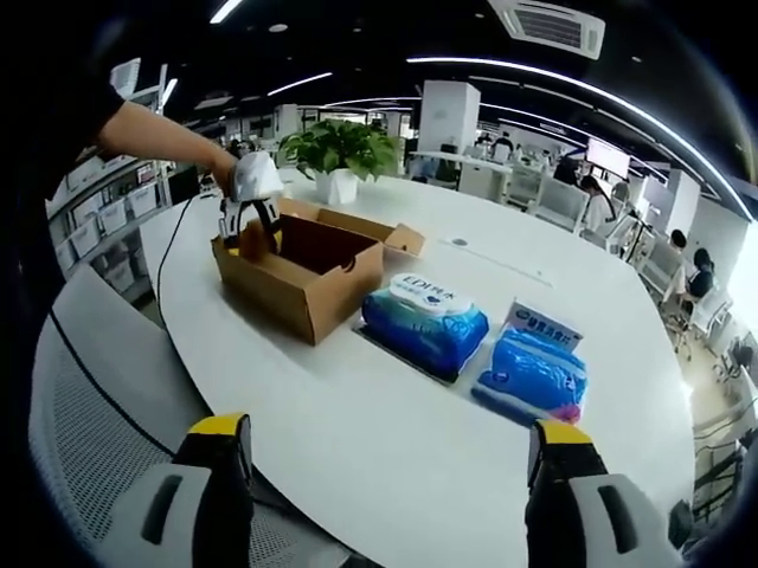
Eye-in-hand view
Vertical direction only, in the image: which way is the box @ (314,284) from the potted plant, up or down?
Down
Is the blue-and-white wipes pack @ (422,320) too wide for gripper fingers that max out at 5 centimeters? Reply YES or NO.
YES
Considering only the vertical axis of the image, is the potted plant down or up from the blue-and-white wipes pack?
Up
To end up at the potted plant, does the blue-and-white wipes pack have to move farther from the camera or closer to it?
Farther
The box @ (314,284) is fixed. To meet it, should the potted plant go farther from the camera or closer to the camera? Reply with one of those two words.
Closer
